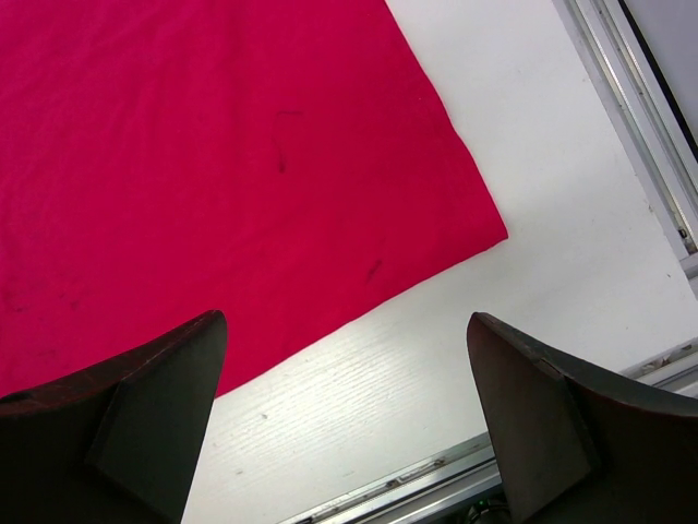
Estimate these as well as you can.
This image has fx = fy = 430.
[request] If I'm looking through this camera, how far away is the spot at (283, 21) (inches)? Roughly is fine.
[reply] roughly 14 inches
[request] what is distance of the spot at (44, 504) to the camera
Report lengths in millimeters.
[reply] roughly 66 millimeters
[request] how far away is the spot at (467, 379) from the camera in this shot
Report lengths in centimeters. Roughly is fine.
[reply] roughly 36 centimeters
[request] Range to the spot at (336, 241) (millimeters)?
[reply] roughly 360 millimeters
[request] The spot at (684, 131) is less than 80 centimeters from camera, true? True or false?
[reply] true
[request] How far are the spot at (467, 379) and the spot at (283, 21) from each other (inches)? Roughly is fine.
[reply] roughly 13 inches
